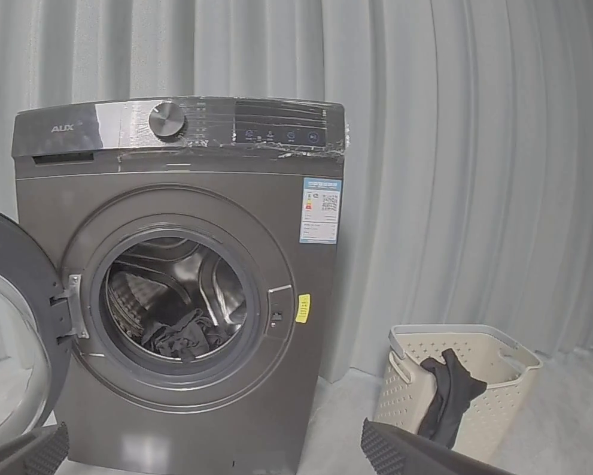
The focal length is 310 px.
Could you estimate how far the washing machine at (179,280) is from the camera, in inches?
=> 31.4
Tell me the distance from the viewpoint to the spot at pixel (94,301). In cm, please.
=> 48.0
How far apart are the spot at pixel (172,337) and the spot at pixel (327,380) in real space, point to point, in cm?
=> 68.6
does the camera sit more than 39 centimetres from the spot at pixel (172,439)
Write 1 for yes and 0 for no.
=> 1
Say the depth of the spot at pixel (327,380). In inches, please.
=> 43.7
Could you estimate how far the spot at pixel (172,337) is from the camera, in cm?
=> 65.2
